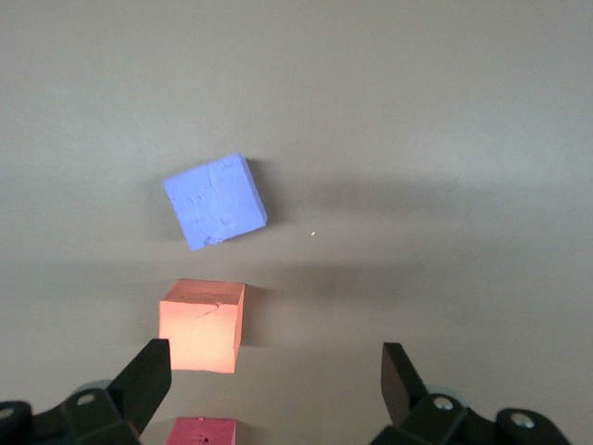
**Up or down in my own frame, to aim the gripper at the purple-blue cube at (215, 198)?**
Up.

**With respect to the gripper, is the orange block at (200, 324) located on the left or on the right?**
Left.

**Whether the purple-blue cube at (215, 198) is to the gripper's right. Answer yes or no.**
No.

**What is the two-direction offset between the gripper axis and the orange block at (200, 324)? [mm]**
68 millimetres to the left, 26 millimetres down.

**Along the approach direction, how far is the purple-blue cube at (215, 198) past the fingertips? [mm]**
114 millimetres.

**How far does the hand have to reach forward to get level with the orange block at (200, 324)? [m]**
0.119 metres.

